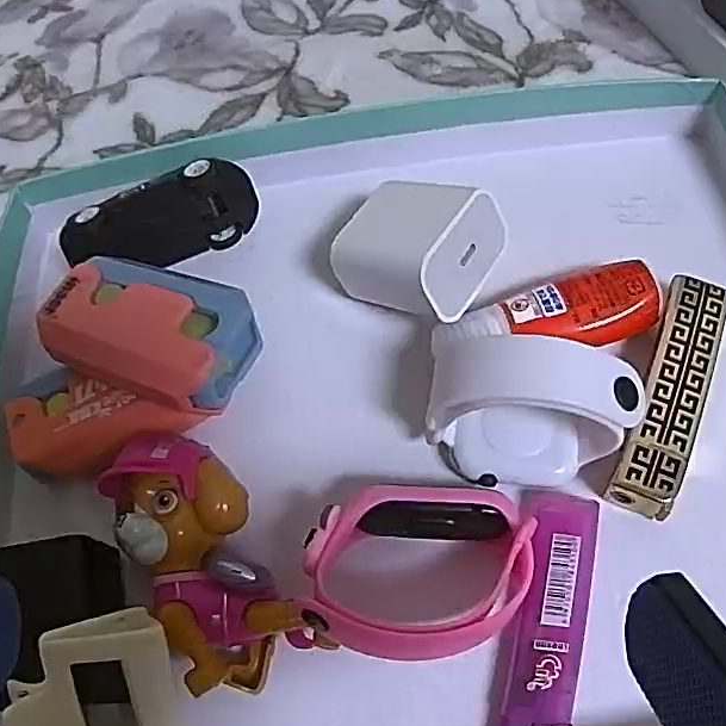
Operator: Tell me the distance between the cream hair clip located at (101, 714) and the shallow teal-rimmed tray located at (721, 545). In centimeters, please. Reply in plain English.
Robot: They're about 18.8cm apart.
Operator: Edge to edge, how wide is the white charger cube (centimeters)? Reply in plain English.
Robot: Just about 5.1cm.
Operator: Which one is closer to the lens, the black toy car or the gold patterned lighter located at (671, 408), in this image? Reply in plain English.
Robot: Should be the gold patterned lighter.
Operator: how far between the pup figurine located at (194, 545) and the gold patterned lighter located at (671, 408)
In centimeters, please. Reply in plain English.
Robot: It comes to 14.5cm.
